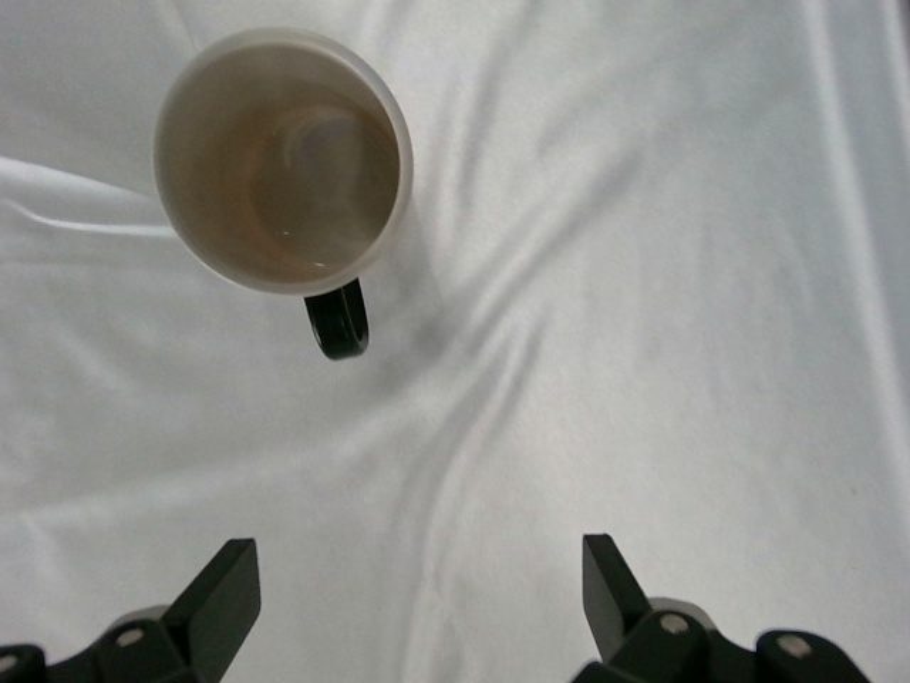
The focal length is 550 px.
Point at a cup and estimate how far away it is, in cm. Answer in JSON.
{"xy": [286, 162], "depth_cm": 26.3}
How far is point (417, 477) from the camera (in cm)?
29.7
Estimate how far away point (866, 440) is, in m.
0.308
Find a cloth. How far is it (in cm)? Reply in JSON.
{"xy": [640, 305], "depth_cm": 29.0}
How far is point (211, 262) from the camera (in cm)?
20.9
